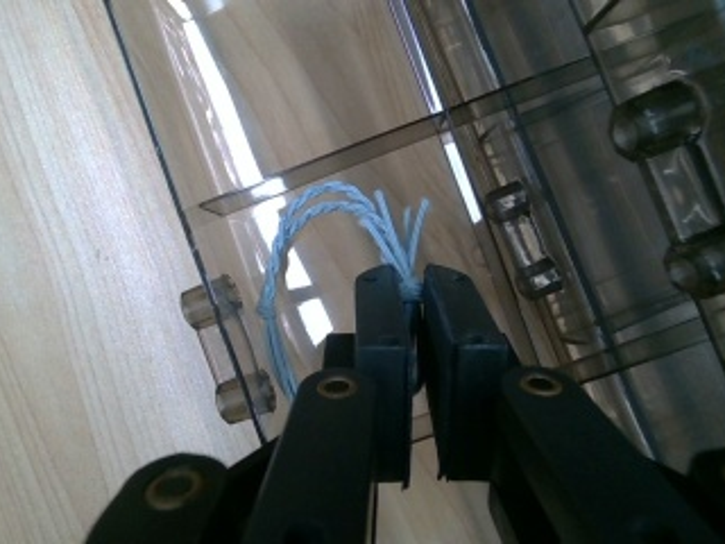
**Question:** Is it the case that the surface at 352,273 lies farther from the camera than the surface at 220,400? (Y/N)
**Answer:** Y

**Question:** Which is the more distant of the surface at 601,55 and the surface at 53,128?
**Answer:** The farther one is the surface at 53,128.

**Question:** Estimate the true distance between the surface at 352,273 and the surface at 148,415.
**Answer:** They're about 8 centimeters apart.

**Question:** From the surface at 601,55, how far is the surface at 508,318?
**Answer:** I get 9 centimeters.

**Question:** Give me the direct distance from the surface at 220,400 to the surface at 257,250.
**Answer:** I'd say 6 centimeters.

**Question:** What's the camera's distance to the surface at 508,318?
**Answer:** About 17 centimeters.

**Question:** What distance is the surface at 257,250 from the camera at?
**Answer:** 16 centimeters, roughly.

